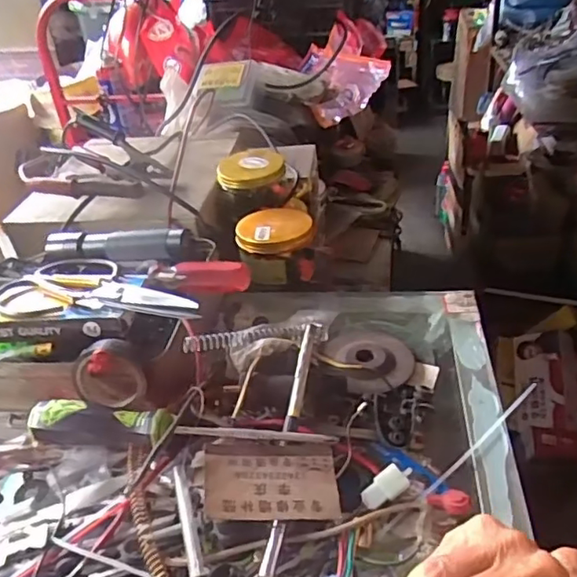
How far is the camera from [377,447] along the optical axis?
1.439 feet

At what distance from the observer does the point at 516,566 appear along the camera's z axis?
0.237 meters

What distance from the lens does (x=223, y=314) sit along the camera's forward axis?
60.2 cm

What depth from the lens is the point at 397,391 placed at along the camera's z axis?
470 millimetres

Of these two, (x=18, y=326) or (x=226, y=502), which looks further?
(x=18, y=326)

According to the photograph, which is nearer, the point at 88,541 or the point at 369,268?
the point at 88,541

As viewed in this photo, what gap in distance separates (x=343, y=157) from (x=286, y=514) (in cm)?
82.9

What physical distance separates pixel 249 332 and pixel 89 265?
0.195 meters

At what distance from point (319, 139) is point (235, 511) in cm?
86.7

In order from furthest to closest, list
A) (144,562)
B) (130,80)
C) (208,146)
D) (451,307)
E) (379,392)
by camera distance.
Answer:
(130,80) > (208,146) > (451,307) > (379,392) > (144,562)

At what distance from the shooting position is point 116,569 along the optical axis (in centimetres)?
35.6

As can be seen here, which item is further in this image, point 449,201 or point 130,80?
point 449,201

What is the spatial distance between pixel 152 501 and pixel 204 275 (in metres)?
0.194

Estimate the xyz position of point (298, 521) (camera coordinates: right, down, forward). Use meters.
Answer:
(0.007, 0.150, 0.372)

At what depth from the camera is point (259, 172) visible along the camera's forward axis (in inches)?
27.33

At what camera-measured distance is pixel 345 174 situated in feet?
3.560

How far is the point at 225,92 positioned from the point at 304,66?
13.28 inches

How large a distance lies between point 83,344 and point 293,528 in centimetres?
22.8

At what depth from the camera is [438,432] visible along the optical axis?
44.4cm

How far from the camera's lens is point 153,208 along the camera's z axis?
661 mm

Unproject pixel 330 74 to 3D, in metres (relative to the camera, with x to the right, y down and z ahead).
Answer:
(0.084, -0.432, 1.174)

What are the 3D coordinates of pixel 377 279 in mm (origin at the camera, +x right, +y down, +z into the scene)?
(129, -13, 843)

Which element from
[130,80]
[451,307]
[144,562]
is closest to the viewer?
[144,562]
